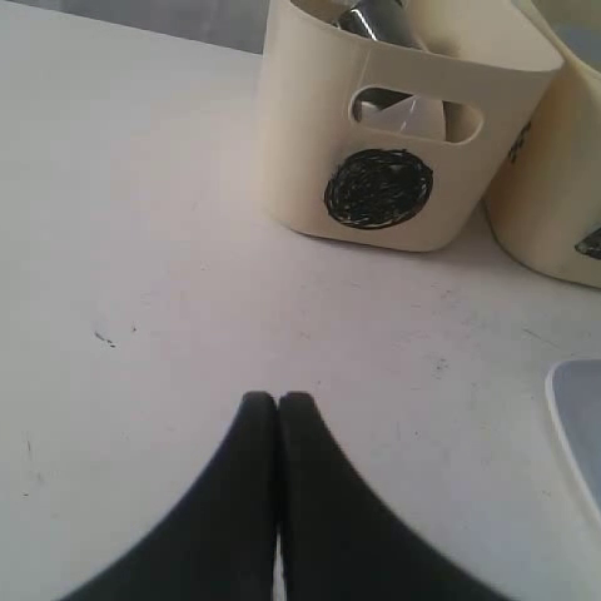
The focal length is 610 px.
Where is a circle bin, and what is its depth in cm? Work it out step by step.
Position in the image: (395, 138)
Endpoints: (261, 126), (523, 126)
Size in the image = 523 - 261 = 262 px
Physical size ≈ 15.9 cm
Distance from the camera = focal length · physical size / size in the image = 610 · 15.9 / 262 = 37.0 cm
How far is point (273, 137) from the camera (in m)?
0.39
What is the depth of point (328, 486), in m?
0.08
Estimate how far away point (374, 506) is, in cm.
7.9
